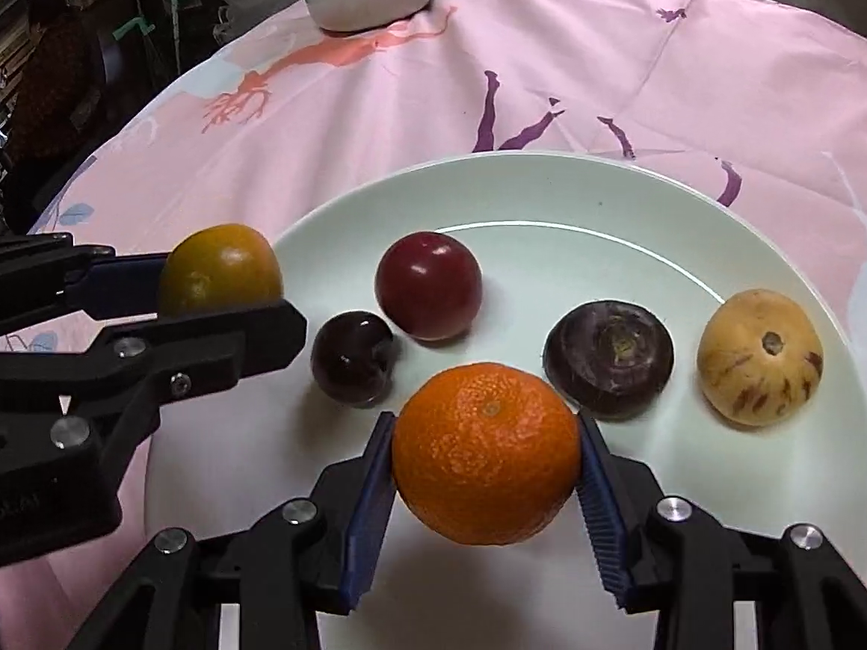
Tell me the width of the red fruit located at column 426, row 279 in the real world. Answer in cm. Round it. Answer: About 4 centimetres across.
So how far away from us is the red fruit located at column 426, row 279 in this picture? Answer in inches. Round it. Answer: That's 6 inches.
